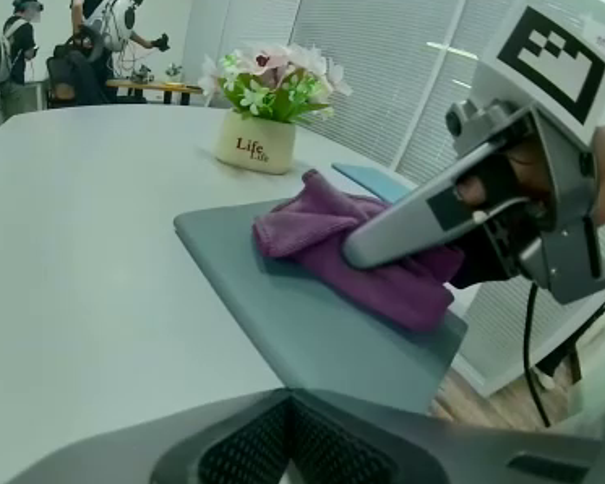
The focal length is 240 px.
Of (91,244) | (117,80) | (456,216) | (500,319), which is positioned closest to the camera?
(456,216)

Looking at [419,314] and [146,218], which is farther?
[146,218]

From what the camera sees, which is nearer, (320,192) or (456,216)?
(456,216)

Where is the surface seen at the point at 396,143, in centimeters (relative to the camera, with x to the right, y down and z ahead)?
(48.4, -51.0, 119.8)

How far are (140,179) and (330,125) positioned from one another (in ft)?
4.65

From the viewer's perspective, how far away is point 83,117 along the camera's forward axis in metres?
0.45

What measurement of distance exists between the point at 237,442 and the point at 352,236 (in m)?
0.12

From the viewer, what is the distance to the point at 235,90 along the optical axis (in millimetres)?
285

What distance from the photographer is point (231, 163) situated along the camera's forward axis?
0.36 m

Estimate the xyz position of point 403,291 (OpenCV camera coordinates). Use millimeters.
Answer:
(66, 32, 153)

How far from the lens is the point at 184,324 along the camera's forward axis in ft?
0.41

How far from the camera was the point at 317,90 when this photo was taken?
31.1 centimetres

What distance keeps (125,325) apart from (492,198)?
0.21 meters

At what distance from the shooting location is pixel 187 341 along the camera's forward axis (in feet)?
0.38

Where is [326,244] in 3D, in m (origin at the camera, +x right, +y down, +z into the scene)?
(0.016, 0.002, 0.162)

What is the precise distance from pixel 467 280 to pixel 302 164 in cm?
38.1

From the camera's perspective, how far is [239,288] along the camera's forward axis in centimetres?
14.8

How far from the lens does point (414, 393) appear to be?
4.59 inches

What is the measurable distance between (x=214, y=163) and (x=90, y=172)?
0.576 ft

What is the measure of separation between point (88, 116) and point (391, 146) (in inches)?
49.73

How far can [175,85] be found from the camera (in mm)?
1694

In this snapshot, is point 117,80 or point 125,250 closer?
point 125,250

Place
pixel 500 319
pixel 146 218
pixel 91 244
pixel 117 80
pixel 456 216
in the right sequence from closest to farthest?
pixel 456 216 < pixel 91 244 < pixel 146 218 < pixel 500 319 < pixel 117 80
